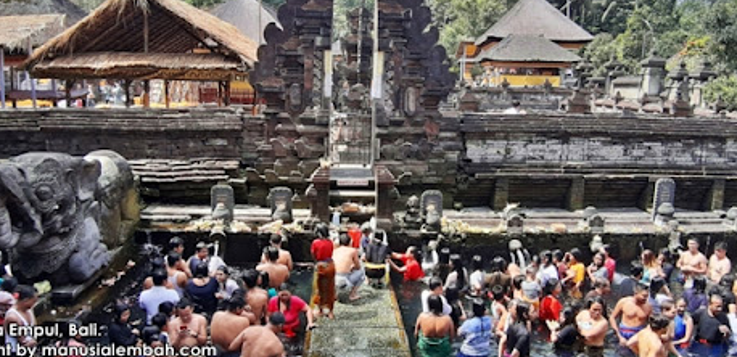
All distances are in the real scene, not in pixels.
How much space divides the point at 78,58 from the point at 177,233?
8.30m

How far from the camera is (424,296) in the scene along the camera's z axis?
892 cm

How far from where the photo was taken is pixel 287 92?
1428cm

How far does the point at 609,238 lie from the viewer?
1243 centimetres

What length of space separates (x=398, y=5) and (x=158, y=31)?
808cm

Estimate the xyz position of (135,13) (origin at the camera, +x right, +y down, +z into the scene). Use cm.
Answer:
(-644, -457, 1770)

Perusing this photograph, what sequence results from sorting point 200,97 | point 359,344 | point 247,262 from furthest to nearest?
point 200,97 > point 247,262 > point 359,344

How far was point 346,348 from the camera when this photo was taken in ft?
25.1

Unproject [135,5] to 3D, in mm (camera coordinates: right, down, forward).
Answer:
(-6301, -4687, 17325)

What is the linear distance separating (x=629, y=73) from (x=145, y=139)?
1384 inches

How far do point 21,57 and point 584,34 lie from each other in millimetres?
31123

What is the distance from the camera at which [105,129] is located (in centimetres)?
1429

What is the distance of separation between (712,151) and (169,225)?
13.0 metres

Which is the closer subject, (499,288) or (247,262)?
(499,288)

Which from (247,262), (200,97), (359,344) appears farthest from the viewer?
(200,97)

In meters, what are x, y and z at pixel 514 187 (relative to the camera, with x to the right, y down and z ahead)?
(3.44, 0.21, 15.17)

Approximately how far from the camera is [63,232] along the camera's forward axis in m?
8.89

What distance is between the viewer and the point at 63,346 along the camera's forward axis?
22.9ft

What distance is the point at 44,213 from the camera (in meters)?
8.35

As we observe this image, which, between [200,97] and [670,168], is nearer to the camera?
[670,168]

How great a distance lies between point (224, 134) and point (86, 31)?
602cm

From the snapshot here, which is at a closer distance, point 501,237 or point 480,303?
point 480,303

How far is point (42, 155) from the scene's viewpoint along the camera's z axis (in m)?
8.48
